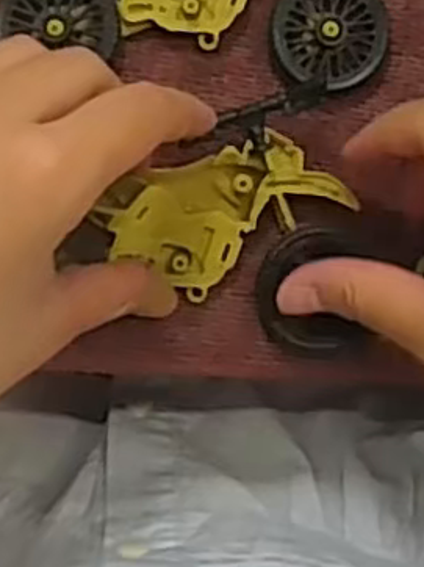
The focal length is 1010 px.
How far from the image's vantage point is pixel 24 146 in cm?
22.9

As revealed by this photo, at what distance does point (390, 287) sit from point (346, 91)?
74mm

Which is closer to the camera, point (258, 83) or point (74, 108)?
point (74, 108)

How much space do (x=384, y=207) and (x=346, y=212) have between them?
1.2 cm

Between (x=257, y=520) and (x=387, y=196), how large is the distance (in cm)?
12.3

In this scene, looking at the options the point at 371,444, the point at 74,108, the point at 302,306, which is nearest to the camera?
the point at 74,108

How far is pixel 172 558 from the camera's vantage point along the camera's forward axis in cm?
33.5

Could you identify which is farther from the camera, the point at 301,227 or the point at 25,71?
the point at 301,227

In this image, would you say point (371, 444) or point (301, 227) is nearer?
point (301, 227)

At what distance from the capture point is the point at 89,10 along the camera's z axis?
0.307m

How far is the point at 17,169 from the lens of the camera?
22.8cm

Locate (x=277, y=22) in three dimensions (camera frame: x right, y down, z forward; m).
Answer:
(0.020, -0.081, 0.309)

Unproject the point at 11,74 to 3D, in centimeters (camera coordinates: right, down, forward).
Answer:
(-4.9, -5.1, 24.9)

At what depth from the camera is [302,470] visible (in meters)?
0.374

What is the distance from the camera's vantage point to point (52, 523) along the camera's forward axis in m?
0.356

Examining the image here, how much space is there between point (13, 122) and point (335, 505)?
197 millimetres

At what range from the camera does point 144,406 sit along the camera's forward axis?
406 millimetres

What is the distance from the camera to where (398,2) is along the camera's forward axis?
1.033ft

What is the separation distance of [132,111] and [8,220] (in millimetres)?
42

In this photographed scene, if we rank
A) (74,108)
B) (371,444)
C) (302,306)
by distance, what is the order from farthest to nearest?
(371,444), (302,306), (74,108)

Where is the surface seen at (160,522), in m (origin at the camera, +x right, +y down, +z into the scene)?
(-0.017, 0.080, 0.355)

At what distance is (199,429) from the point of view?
0.394 metres

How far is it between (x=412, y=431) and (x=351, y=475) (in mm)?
32
